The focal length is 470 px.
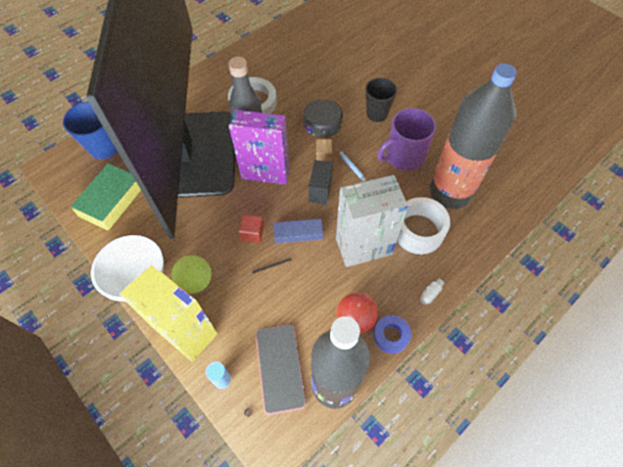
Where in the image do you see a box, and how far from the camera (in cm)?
(261, 146), 85.8 cm

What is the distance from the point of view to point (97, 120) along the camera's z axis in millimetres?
982

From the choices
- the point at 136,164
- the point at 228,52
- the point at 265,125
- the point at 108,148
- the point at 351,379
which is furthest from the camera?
the point at 228,52

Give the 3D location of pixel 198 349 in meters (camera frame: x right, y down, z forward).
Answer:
(-0.186, 0.191, 0.773)

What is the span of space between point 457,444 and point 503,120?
883mm

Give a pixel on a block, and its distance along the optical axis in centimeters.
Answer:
(298, 231), 87.7 centimeters

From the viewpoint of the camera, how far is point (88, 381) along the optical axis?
1369mm

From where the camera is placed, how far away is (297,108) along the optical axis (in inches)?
41.52

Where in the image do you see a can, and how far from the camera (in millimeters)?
[322, 117], 994 millimeters

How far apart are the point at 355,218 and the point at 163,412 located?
37.18 inches

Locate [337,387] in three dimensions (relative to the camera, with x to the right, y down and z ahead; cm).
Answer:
(3.3, 19.3, 58.4)

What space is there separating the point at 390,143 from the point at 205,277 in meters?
0.432

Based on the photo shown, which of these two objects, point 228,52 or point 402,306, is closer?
point 402,306

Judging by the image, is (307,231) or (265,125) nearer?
(265,125)

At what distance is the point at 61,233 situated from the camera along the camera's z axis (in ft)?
5.268

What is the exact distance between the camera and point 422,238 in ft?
2.751

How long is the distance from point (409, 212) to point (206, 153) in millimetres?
439

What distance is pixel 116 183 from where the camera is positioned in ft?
3.002

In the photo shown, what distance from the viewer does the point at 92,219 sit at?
2.933 feet

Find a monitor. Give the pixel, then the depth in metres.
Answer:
(155,106), 0.712 metres

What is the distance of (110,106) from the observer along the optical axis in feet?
1.762
